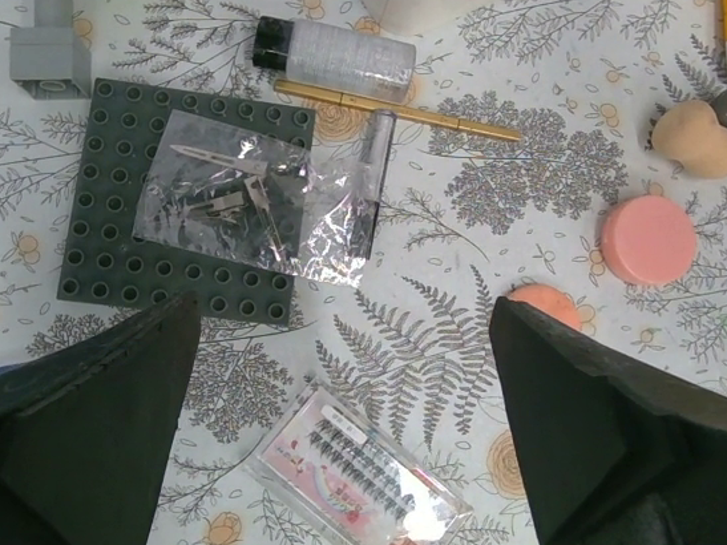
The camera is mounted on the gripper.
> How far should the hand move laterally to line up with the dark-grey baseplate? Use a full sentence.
The left/right displacement of the dark-grey baseplate relative to the tool tip is 12.2 cm to the left.
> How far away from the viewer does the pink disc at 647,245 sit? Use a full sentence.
The pink disc at 647,245 appears at a camera distance of 34.5 cm.
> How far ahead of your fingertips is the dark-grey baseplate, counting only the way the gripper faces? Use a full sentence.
The forward distance from the fingertips along the gripper's axis to the dark-grey baseplate is 10.5 cm.
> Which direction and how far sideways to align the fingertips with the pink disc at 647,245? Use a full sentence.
Taken left-right from the claw, the pink disc at 647,245 is located 18.2 cm to the right.
